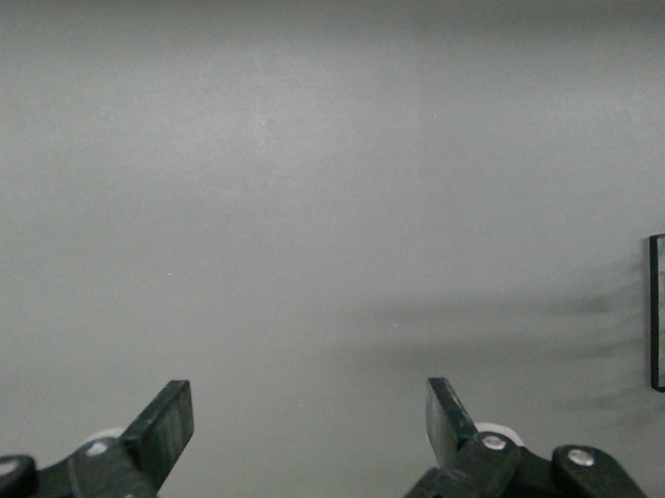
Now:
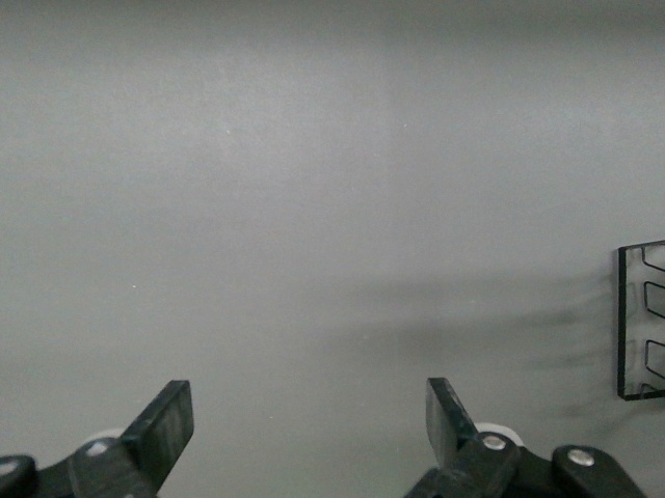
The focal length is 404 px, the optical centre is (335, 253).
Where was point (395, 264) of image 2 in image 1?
[425, 252]
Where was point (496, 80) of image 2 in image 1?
[524, 71]
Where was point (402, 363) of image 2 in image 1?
[431, 351]
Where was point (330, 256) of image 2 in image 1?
[361, 244]
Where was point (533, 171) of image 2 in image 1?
[562, 160]
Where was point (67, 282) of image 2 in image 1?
[105, 269]
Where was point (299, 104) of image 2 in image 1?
[332, 96]
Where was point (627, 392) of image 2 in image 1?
[660, 384]
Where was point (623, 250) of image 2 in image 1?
[655, 238]
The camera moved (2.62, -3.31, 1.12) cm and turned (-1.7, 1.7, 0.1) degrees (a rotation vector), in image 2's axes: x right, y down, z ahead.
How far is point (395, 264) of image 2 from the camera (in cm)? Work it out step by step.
Match in image 1: (425, 252)
Lens distortion: small
Corrected for the turn = (425, 252) rotated by (1.7, -1.7, -0.1) degrees = (413, 240)
Disparity in y = 240 - 264 = -24 px
Pixels from centre = 240 - 253 = -13 px
Depth = (focal length × move down - pixels from centre × move ahead) / disparity = (404 × (-3.31) - (-13) × 1.12) / (-24) = (-1337.24 - (-14.56)) / (-24) = -1322.68 / (-24) = 55.1 cm
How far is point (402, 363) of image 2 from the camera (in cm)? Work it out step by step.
Match in image 1: (431, 351)
Lens distortion: small
Corrected for the turn = (431, 351) rotated by (1.7, -1.7, -0.1) degrees = (418, 338)
Disparity in y = 338 - 363 = -25 px
Pixels from centre = 338 - 253 = 85 px
Depth = (focal length × move down - pixels from centre × move ahead) / disparity = (404 × (-3.31) - 85 × 1.12) / (-25) = (-1337.24 - 95.2) / (-25) = -1432.44 / (-25) = 57.3 cm
